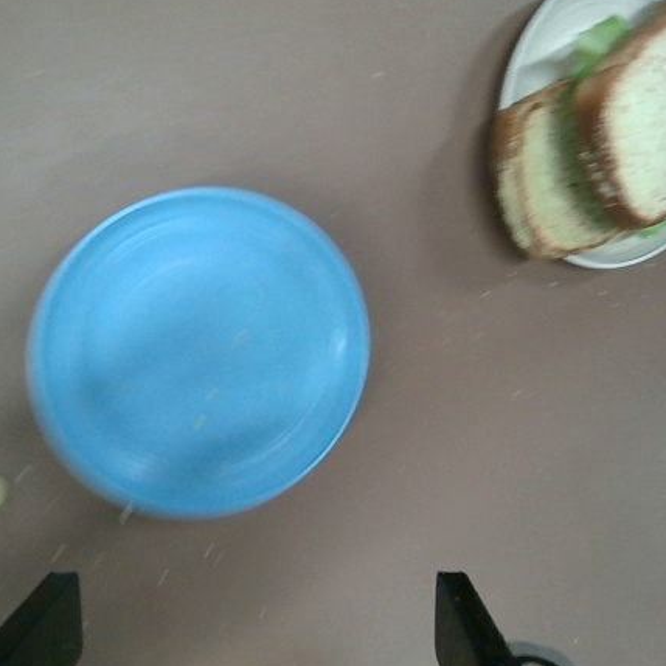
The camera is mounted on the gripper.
the beige plate at (641, 258) distance along gripper axis ... 284 mm.
the sandwich at (618, 126) forward offset from the jaw tips along the gripper's axis ... 195 mm.
the beige plate at (641, 258) left or right of hand ... Right.
the sandwich at (618, 126) left or right of hand ... Right.
the blue plate at (197, 351) L/R of the fingertips ... Left.
end effector to the blue plate at (197, 351) axial ... 212 mm.
